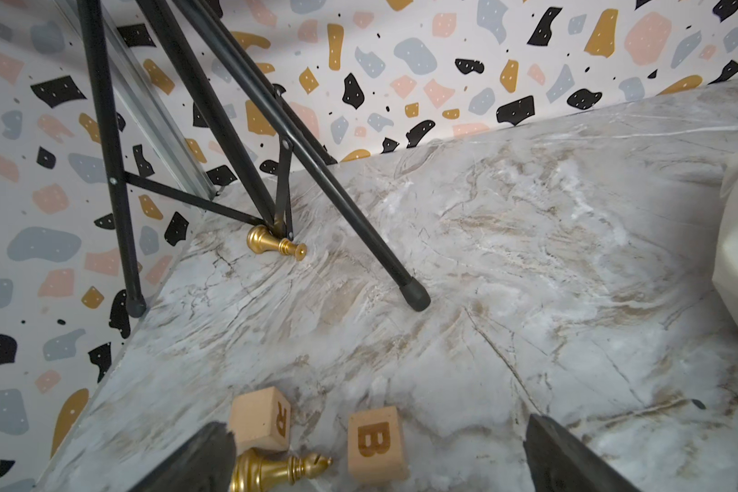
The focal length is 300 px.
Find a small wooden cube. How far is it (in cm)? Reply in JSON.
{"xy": [377, 446], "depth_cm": 16.9}
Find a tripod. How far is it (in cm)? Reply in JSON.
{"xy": [299, 143], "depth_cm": 20.5}
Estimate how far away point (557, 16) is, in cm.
38.7
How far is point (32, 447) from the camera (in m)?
0.272
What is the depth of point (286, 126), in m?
0.203
